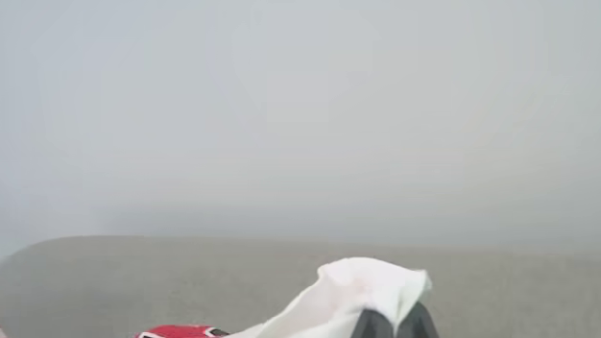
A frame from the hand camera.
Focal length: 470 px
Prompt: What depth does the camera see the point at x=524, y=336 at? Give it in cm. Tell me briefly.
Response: Estimated at 35.1 centimetres.

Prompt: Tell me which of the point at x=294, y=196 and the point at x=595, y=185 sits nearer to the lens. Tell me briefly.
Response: The closer one is the point at x=595, y=185.

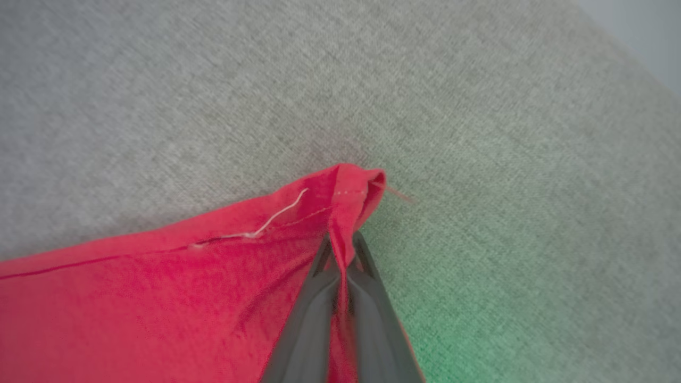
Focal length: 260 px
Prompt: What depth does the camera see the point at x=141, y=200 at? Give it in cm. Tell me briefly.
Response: Estimated at 10.5 centimetres.

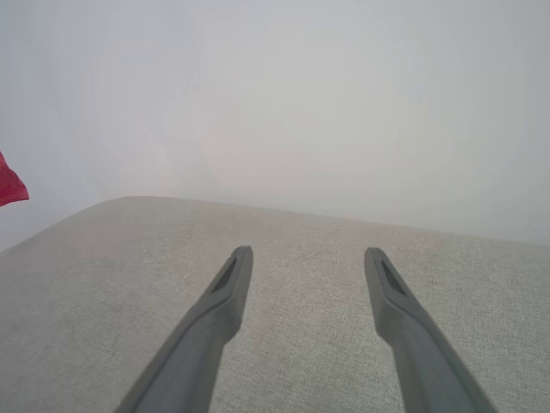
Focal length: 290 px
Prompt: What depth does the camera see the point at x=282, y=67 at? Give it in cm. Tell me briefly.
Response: Estimated at 48.6 centimetres.

